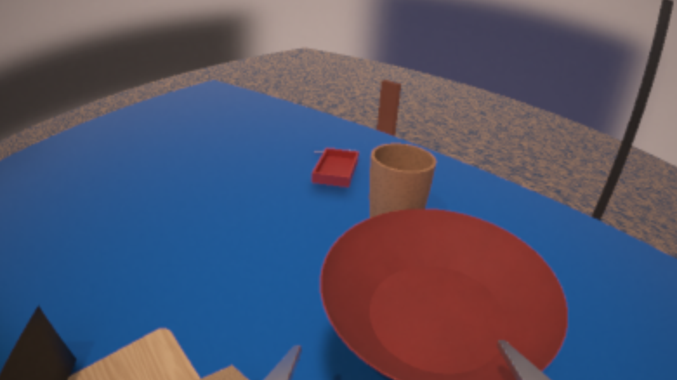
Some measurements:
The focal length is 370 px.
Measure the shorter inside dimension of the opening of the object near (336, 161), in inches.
1.4in
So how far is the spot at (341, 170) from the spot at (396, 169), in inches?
4.0in
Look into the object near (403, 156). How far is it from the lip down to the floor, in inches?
2.7in
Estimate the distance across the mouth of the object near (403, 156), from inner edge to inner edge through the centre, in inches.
2.0in
